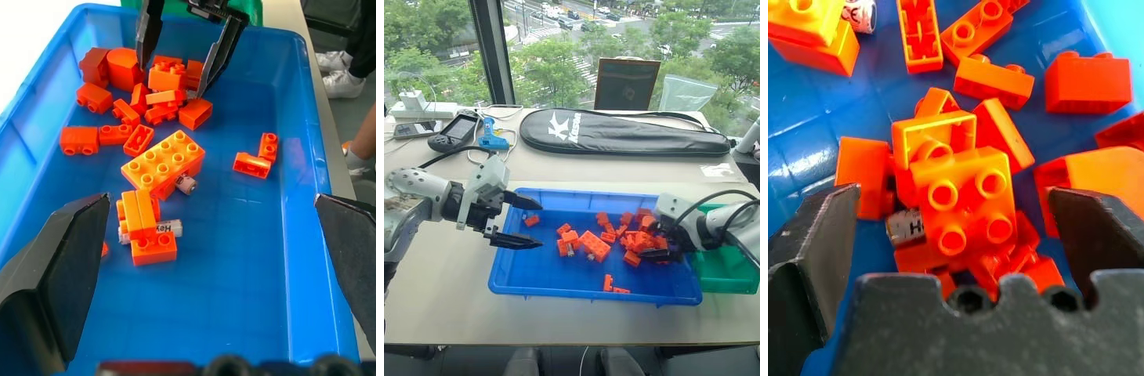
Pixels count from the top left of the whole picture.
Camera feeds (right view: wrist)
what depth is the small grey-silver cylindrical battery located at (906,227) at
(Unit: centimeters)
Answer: It's roughly 11.6 cm from the lens.
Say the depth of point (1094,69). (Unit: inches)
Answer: 5.1 in, roughly.
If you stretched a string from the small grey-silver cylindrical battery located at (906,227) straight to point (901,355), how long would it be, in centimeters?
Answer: Roughly 7.5 cm in a straight line.
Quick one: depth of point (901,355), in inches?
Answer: Close to 1.6 in.
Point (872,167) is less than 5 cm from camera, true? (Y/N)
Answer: N
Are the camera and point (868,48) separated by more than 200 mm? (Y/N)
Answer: N
